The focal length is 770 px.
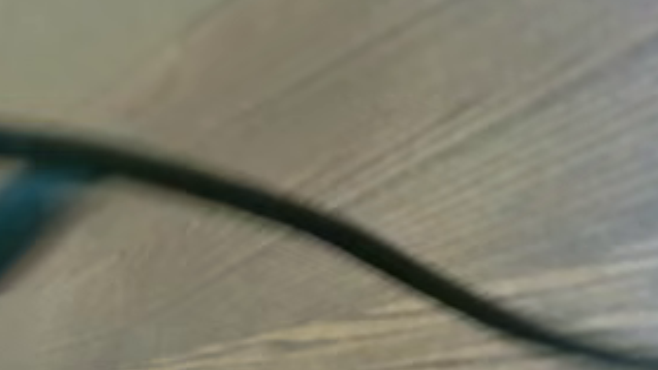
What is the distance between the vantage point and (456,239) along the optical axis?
1.445 feet

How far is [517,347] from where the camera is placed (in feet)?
1.267

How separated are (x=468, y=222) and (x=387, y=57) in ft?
0.521

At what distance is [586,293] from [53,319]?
52.8 centimetres

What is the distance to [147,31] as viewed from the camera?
807 millimetres

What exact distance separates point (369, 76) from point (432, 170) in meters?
0.111

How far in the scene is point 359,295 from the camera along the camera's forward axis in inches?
18.41

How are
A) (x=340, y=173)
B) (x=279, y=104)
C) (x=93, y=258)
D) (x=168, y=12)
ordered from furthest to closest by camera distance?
1. (x=168, y=12)
2. (x=93, y=258)
3. (x=279, y=104)
4. (x=340, y=173)

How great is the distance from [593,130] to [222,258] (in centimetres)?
27.7

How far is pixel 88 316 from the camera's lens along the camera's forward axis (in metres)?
0.679

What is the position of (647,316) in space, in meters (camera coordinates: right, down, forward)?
(0.132, 0.057, 0.354)

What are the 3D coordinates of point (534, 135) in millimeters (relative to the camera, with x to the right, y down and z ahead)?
(106, -26, 437)

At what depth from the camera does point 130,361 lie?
60.1 centimetres

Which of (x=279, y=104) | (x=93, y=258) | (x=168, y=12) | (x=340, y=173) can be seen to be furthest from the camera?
(x=168, y=12)

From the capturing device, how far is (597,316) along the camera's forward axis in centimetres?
36.8

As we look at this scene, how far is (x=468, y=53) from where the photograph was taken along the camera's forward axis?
498 millimetres

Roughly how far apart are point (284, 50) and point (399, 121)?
0.173 metres

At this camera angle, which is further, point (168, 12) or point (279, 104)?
point (168, 12)

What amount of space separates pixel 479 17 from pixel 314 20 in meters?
0.166

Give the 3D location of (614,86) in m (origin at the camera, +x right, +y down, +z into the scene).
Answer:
(0.139, -0.049, 0.418)

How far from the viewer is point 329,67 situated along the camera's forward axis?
591mm

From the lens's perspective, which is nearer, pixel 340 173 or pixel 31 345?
pixel 340 173

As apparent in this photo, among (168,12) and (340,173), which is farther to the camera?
(168,12)
